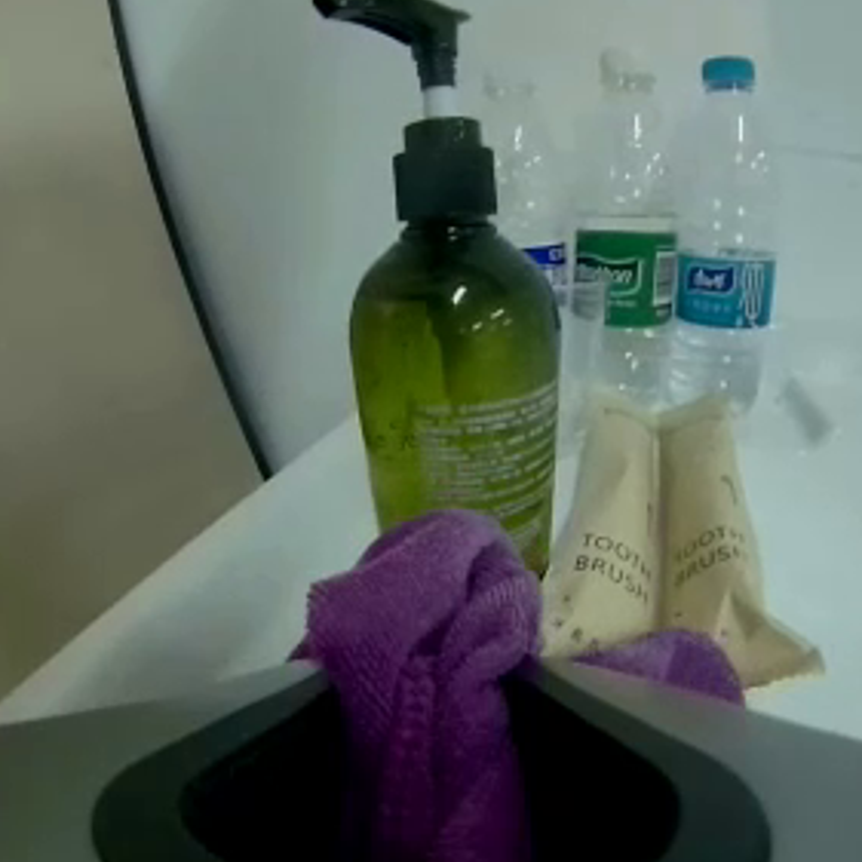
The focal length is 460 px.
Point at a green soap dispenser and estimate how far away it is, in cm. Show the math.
Location: (455, 378)
Endpoints: (358, 290), (538, 272)
Size in the image = √((538 - 358)² + (290 - 272)²) = 181 px
True size ≈ 4.7 cm
Depth = focal length · true size / size in the image = 460 · 4.7 / 181 = 11.9 cm
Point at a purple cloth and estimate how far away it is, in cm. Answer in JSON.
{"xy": [427, 737], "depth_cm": 7.6}
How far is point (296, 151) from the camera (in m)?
0.396
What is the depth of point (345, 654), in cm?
8.4
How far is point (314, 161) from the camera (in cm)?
39.5
